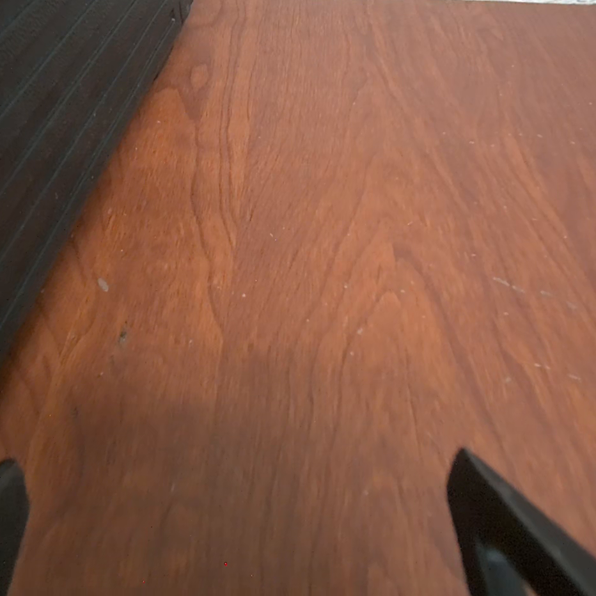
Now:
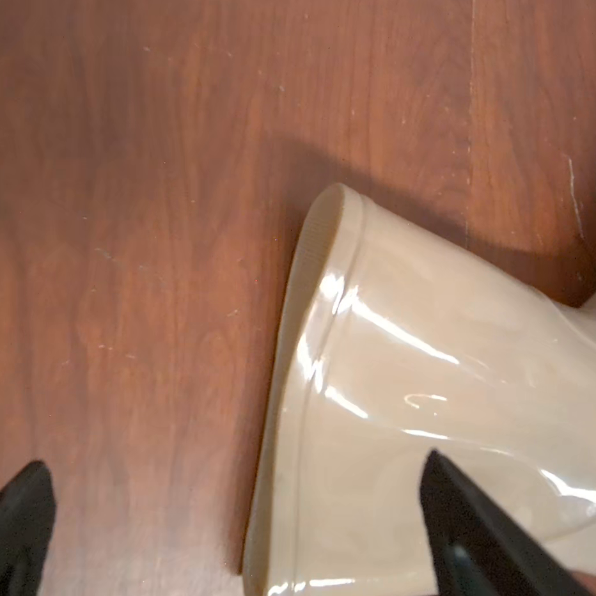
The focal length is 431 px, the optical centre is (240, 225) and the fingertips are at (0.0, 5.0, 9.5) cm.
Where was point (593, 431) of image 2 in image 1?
out of view
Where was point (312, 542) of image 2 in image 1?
out of view
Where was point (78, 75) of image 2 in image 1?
[428, 164]
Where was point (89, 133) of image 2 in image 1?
[450, 197]
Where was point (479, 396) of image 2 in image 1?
out of view
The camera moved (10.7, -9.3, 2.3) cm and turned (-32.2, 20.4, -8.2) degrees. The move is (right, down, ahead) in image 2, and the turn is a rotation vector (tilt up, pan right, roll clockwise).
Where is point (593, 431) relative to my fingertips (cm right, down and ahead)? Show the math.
Same point in image 1: out of view, so can't triangulate
Depth by eye: about 20.4 cm
Right of the camera: about 16.8 cm
Down from the camera: about 9.1 cm
From the fingertips = (right, down, depth) - fingertips = (16.8, 9.1, 20.4) - (0.0, 5.0, 9.5) = (16.8, 4.1, 10.9) cm
If I closed now, would that point be between the fingertips? no
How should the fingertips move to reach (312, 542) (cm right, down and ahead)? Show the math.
Same point in image 1: out of view, so can't triangulate
Depth by eye: about 18.6 cm
Right of the camera: about 3.1 cm
Down from the camera: about 12.8 cm
From the fingertips = (right, down, depth) - fingertips = (3.1, 12.8, 18.6) - (0.0, 5.0, 9.5) = (3.1, 7.8, 9.1) cm
If I closed now, would that point be between the fingertips? no
